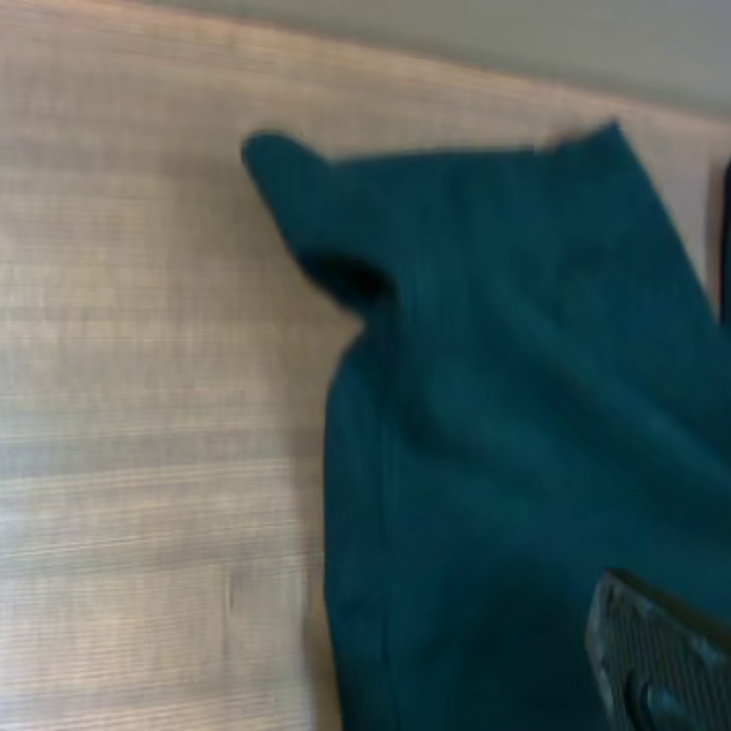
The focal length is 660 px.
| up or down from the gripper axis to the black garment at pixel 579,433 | down |
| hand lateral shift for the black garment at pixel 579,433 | right: 16.1 centimeters |
